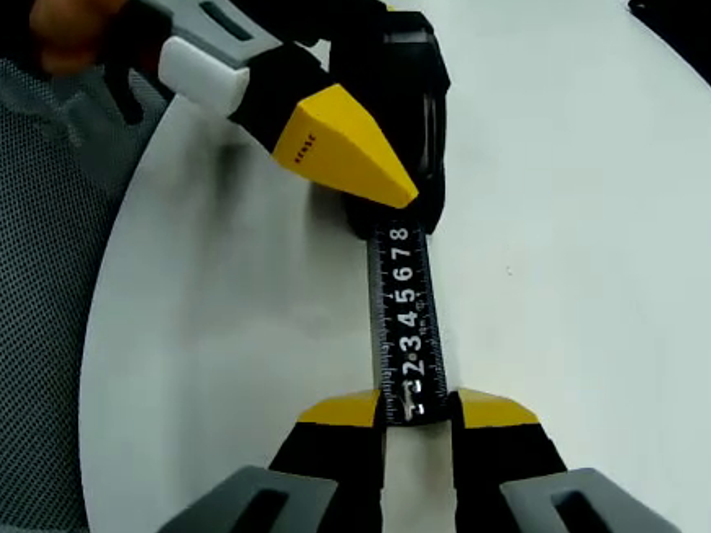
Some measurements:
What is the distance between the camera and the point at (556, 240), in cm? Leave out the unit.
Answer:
14.9
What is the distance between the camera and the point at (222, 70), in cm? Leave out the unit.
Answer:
8.8
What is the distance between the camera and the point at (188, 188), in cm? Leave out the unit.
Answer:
20.3
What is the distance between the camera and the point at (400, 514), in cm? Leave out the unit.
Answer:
11.0
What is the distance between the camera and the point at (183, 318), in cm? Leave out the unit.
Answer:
16.2
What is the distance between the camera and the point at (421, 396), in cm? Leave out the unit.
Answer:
11.8
